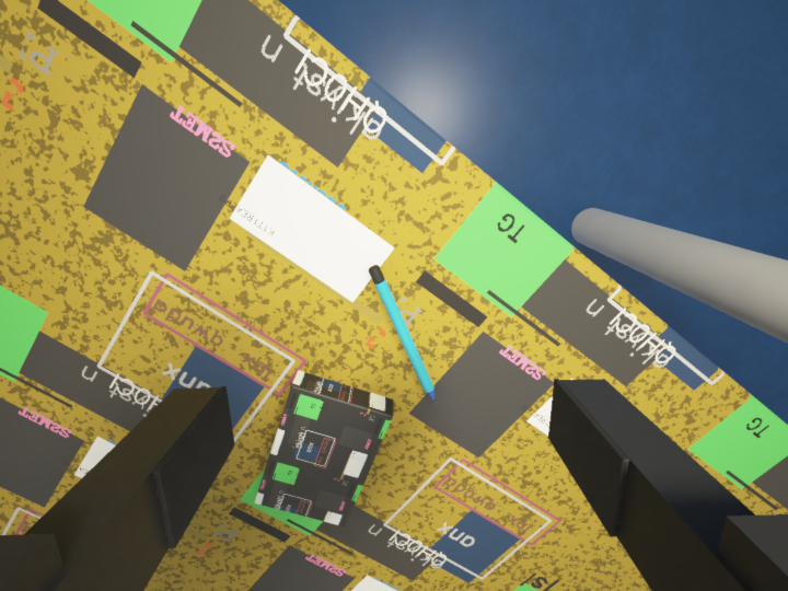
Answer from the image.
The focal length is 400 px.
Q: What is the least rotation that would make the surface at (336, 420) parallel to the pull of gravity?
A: 90 deg.
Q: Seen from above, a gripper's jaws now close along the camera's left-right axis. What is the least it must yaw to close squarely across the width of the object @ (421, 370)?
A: 23 deg.
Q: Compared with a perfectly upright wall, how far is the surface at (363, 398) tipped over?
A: 0 deg.
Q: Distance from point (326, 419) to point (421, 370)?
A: 2.7 inches.
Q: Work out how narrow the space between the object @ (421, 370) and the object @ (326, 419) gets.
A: 0.9 inches.
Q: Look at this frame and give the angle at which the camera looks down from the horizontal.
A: 70 deg.
